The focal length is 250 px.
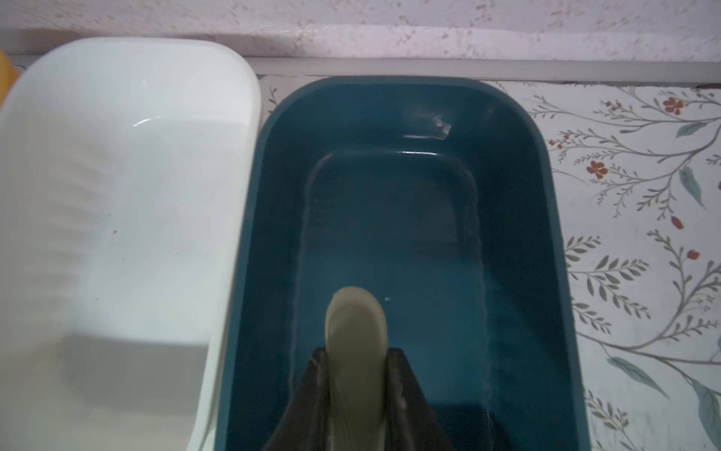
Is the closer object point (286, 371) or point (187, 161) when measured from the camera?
point (286, 371)

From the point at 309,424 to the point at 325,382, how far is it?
0.69 inches

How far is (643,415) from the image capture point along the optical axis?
16.9 centimetres

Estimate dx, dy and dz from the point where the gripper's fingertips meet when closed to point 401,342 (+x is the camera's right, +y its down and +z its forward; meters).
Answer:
(0.031, 0.029, 0.084)

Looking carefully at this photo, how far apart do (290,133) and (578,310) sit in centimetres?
23.7

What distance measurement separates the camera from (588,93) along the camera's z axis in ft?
0.733

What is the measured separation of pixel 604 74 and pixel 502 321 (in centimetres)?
26.2

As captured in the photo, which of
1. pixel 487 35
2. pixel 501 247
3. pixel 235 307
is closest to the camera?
pixel 235 307

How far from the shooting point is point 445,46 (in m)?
0.252

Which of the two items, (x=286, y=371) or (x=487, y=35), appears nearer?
(x=286, y=371)

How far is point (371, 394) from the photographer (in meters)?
0.091

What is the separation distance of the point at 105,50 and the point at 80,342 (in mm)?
196

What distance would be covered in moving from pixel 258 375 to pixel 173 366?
0.087 meters

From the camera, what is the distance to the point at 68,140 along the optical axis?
19.0 cm

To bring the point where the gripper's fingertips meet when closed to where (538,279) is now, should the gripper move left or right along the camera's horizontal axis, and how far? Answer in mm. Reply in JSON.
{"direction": "right", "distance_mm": 97}

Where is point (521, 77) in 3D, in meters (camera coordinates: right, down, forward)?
(0.163, -0.133, 0.251)

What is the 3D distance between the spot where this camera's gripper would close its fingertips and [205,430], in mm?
82

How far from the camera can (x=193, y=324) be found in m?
0.185

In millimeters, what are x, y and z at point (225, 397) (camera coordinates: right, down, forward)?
(-61, 76, 116)

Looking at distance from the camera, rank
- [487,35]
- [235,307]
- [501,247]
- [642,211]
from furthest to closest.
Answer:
[487,35] → [642,211] → [501,247] → [235,307]

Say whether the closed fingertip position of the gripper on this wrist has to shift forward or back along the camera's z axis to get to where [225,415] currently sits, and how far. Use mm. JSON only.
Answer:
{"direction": "forward", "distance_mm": 20}

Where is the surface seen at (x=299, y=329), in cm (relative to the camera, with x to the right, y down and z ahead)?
(-4.1, 7.2, 18.1)

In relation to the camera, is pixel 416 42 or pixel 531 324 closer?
pixel 531 324

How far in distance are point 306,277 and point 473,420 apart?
0.144 metres

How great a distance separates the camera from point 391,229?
19.7cm

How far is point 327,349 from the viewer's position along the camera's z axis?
96mm

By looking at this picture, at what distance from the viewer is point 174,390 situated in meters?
0.177
